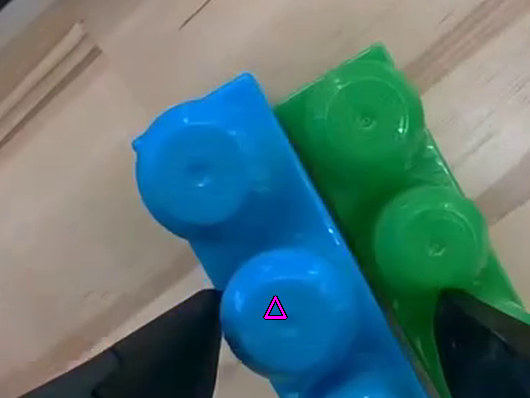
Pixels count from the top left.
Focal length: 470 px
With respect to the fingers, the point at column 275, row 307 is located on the left.
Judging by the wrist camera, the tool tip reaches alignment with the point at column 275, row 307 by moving up.
